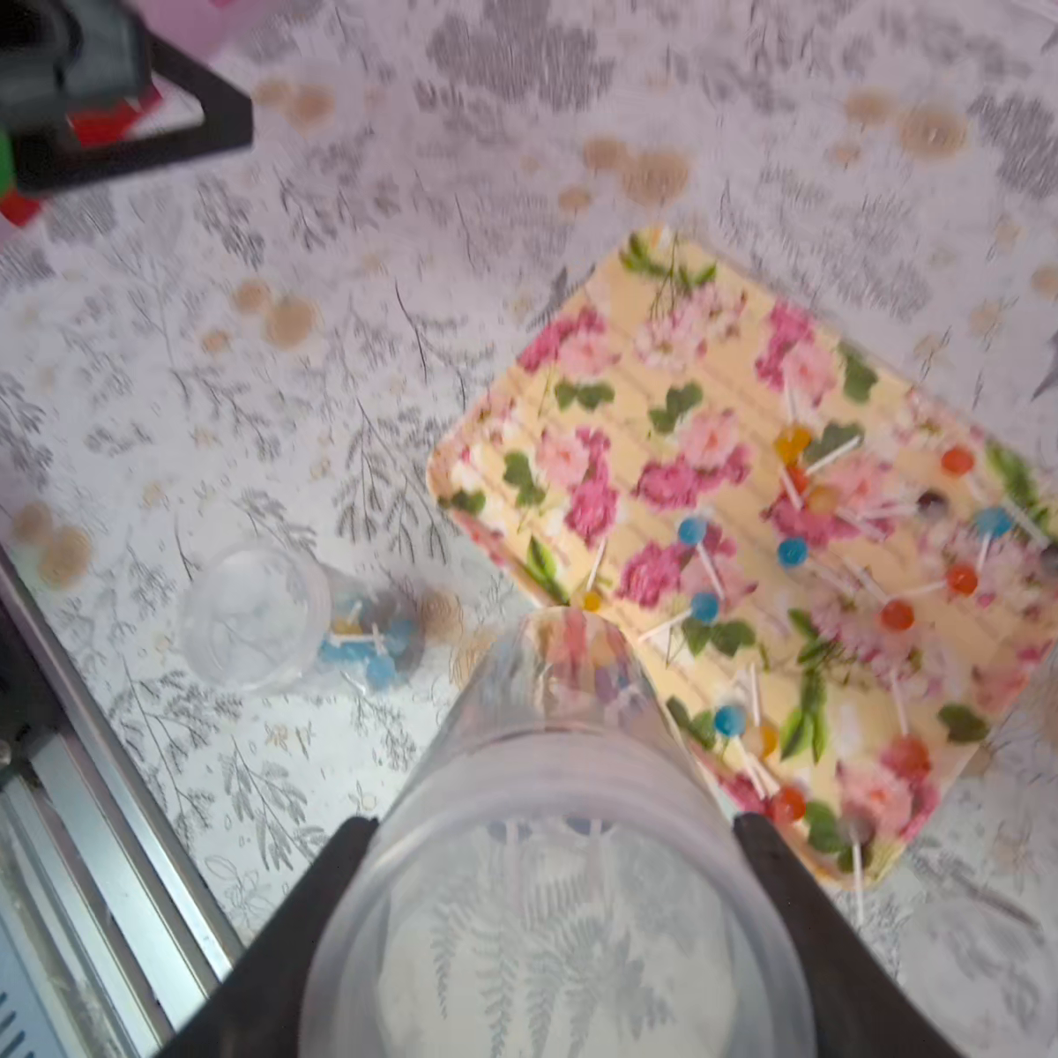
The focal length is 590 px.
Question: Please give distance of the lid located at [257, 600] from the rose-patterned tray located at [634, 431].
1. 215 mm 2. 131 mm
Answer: 1. 215 mm

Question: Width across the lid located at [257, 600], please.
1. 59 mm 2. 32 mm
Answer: 1. 59 mm

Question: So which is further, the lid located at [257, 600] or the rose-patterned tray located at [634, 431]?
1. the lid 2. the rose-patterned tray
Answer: 2. the rose-patterned tray

